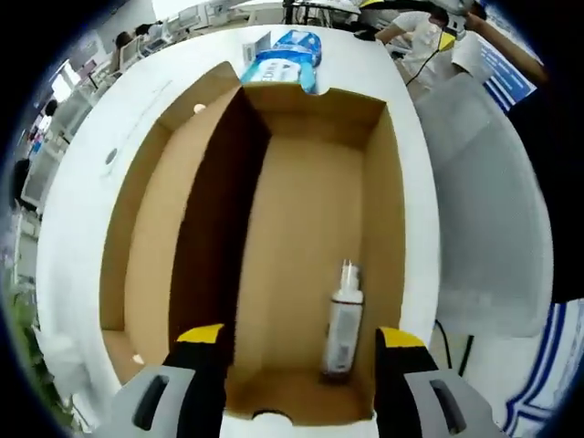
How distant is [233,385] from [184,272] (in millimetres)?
118

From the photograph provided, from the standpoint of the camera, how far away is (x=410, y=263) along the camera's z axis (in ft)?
0.706

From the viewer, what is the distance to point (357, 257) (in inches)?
8.17

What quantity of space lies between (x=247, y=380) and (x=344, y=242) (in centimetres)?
18.2

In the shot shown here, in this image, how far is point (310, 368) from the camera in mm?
181

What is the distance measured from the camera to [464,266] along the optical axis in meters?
0.244

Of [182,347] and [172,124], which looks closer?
[182,347]

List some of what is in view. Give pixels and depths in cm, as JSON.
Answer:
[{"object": "small bottle", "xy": [343, 324], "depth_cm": 16.1}]

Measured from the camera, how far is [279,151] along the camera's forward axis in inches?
8.95

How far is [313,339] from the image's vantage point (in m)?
0.188

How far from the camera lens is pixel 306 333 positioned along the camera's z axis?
0.189 m

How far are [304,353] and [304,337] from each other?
0.065ft

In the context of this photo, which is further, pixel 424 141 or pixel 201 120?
pixel 424 141

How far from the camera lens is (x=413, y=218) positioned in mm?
228

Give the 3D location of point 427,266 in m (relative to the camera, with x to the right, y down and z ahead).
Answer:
(0.166, 0.036, 0.216)

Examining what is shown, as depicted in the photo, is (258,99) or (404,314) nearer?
(258,99)

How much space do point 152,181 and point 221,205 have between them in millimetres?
128

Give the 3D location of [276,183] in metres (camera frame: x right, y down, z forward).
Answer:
(-0.030, -0.065, 0.219)
